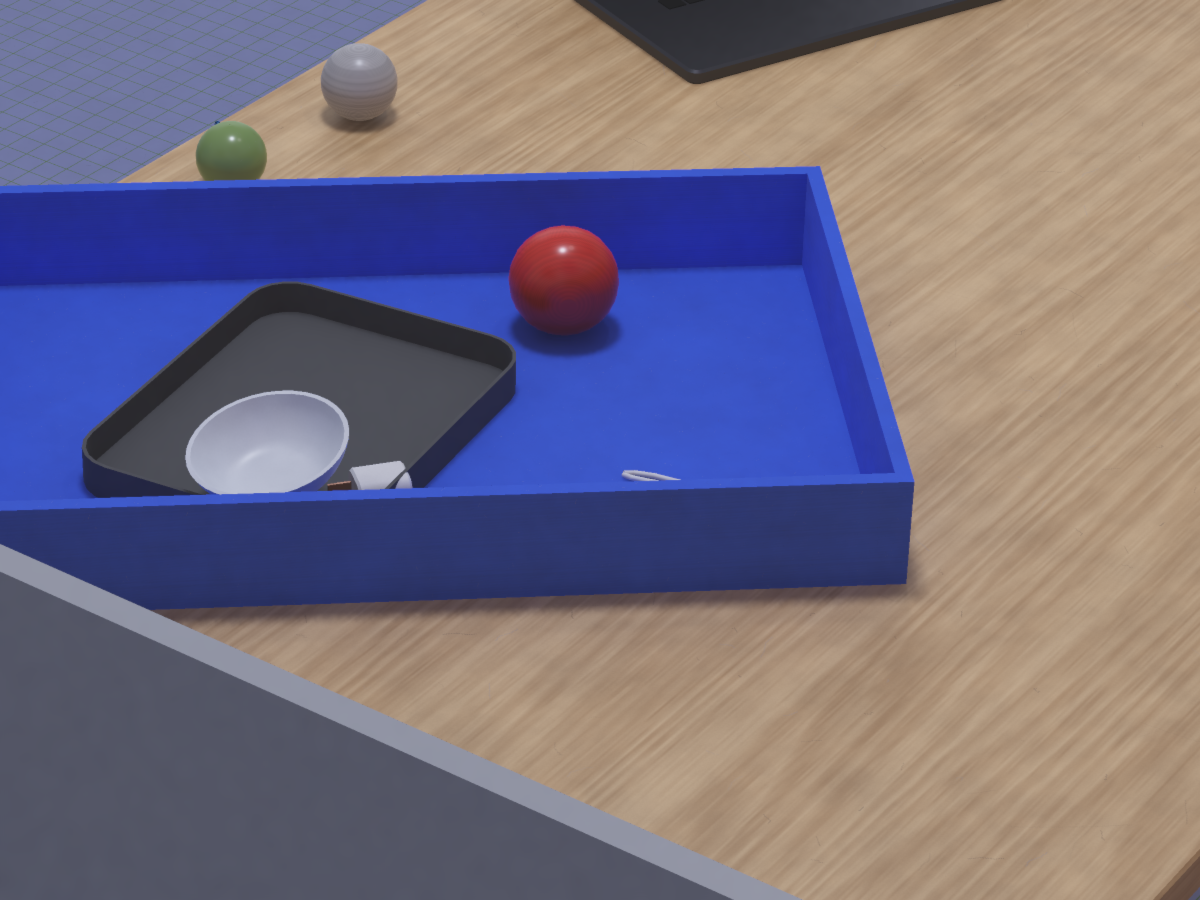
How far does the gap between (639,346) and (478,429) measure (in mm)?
154

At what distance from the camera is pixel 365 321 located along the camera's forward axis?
268.0cm

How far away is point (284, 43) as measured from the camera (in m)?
4.942

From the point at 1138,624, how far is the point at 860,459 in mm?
227

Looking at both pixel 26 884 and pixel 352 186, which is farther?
pixel 352 186

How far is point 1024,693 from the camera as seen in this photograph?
236.1 centimetres

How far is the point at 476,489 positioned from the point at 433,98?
655mm

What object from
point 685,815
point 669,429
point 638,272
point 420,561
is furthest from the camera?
point 638,272

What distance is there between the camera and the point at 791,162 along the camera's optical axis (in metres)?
2.911

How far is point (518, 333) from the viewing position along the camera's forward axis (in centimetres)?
269.0

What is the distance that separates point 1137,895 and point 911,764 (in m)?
0.165

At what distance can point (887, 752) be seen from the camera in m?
2.308

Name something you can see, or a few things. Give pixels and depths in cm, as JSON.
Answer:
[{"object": "ball", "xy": [231, 153], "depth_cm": 281.8}]

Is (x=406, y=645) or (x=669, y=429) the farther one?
(x=669, y=429)

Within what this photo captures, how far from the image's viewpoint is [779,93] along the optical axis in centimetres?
300.3

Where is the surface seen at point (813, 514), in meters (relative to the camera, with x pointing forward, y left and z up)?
(2.420, -0.129, -0.039)

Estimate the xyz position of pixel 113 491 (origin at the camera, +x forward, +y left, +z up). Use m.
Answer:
(2.497, 0.304, -0.026)

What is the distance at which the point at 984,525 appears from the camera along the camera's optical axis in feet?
8.242
